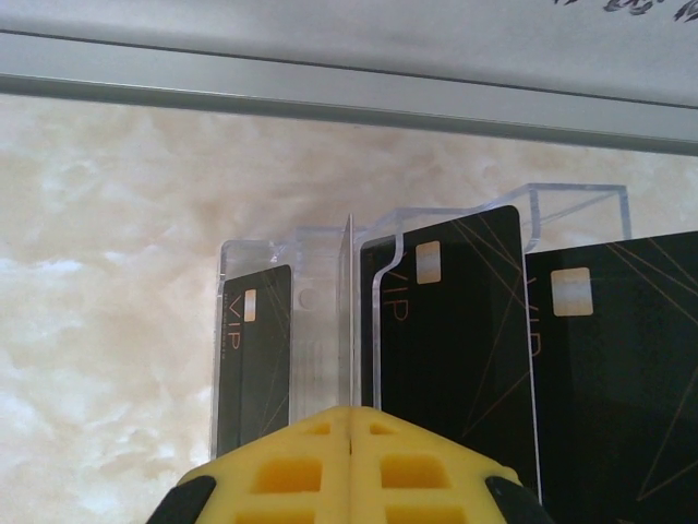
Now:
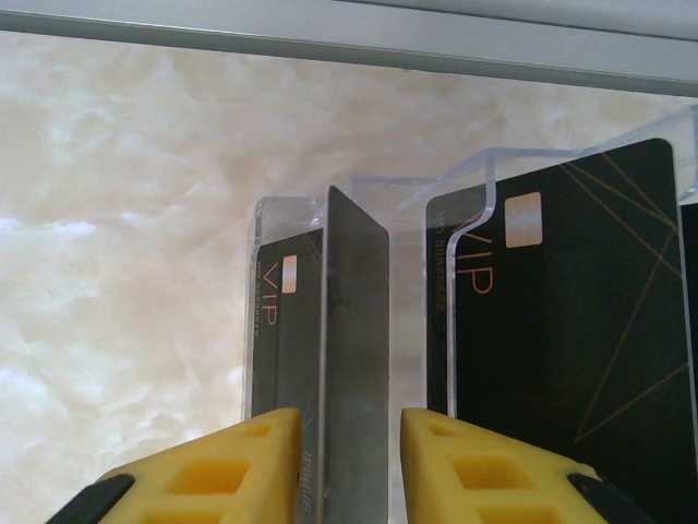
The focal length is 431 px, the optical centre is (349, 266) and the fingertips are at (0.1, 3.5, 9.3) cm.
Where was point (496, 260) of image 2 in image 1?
[410, 294]
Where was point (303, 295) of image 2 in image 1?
[261, 323]
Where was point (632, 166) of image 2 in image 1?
[495, 225]
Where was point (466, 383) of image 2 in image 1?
[388, 394]
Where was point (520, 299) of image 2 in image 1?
[426, 325]
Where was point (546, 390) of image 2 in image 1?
[443, 396]
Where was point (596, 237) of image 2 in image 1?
[474, 277]
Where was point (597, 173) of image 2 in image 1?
[475, 228]
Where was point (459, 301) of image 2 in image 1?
[383, 326]
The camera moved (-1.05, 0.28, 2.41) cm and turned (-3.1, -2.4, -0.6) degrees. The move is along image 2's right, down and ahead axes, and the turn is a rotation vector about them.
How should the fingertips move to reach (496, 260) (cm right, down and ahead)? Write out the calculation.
Match in image 1: (410, 294)
Lens distortion: small
Without the rotation = (410, 294) rotated by (3.1, 2.4, 0.6) degrees = (428, 271)
Disparity in x = 428 − 496 = -68 px
Pixels from centre = 428 − 349 = 79 px
Depth = (focal length × move right − pixels from centre × move ahead) / disparity = (431 × (-1.05) − 79 × 2.41) / (-68) = (-452.55 − 190.39) / (-68) = -642.94 / (-68) = 9.5 cm
Right of the camera = (x − centre x) × depth / focal length = (496 − 349) × 9.5 / 431 = 3.2 cm
Down from the camera = (y − centre y) × depth / focal length = (260 − 266) × 9.5 / 431 = -0.1 cm
Offset = (right, down, depth) − fingertips = (3.2, -0.1, 9.5) − (0.1, 3.5, 9.3) = (3.1, -3.6, 0.2) cm
Between the fingers? no
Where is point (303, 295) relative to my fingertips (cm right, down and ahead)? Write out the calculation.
Match in image 1: (261, 323)
Lens distortion: small
Without the rotation = (261, 323) rotated by (3.1, 2.4, 0.6) degrees = (280, 298)
Disparity in x = 280 − 303 = -23 px
Pixels from centre = 280 − 349 = -69 px
Depth = (focal length × move right − pixels from centre × move ahead) / disparity = (431 × (-1.05) − (-69) × 2.41) / (-23) = (-452.55 − (-166.29)) / (-23) = -286.26 / (-23) = 12.4 cm
Right of the camera = (x − centre x) × depth / focal length = (303 − 349) × 12.4 / 431 = -1.3 cm
Down from the camera = (y − centre y) × depth / focal length = (295 − 266) × 12.4 / 431 = 0.8 cm
Offset = (right, down, depth) − fingertips = (-1.3, 0.8, 12.4) − (0.1, 3.5, 9.3) = (-1.4, -2.7, 3.1) cm
Between the fingers? no
